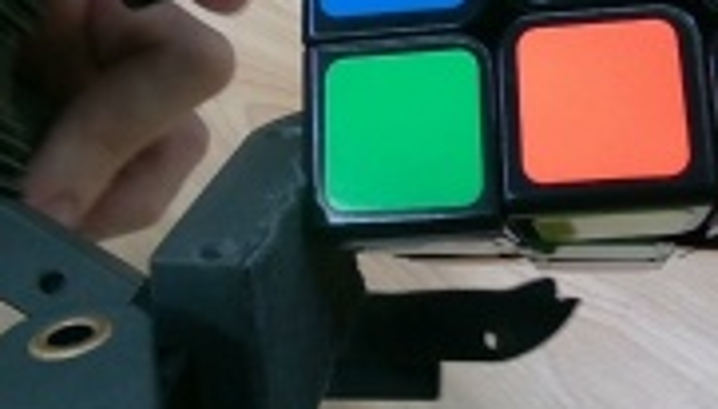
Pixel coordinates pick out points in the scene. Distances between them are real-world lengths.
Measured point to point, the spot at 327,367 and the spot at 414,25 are 3.4 centimeters apart.
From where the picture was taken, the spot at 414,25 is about 7.8 centimeters away.
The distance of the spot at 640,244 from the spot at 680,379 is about 14.2 centimeters.
